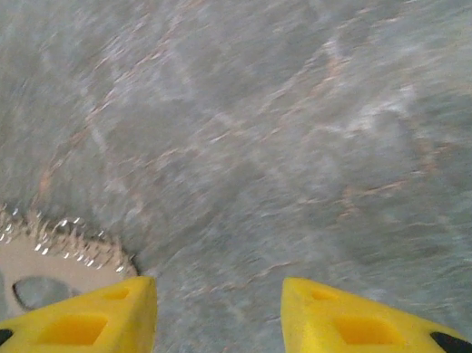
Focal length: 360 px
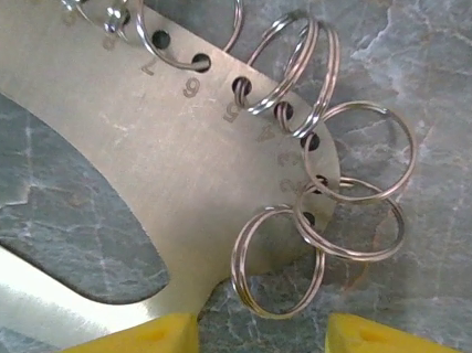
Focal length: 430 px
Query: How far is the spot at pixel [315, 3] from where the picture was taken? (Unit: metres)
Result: approximately 0.091 m
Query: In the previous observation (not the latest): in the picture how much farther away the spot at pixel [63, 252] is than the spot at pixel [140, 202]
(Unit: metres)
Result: approximately 0.036 m
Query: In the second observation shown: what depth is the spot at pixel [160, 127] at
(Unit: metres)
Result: approximately 0.097 m
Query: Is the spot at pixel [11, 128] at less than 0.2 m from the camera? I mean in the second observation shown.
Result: yep
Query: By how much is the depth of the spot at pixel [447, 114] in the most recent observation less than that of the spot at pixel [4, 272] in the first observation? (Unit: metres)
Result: 0.174 m
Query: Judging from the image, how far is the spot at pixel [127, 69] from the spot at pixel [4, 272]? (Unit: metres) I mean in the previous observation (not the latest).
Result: approximately 0.195 m
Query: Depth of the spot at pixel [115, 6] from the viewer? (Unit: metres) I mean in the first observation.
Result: approximately 0.183 m
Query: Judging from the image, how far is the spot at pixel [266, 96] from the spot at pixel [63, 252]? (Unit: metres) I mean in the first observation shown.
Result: approximately 0.168 m
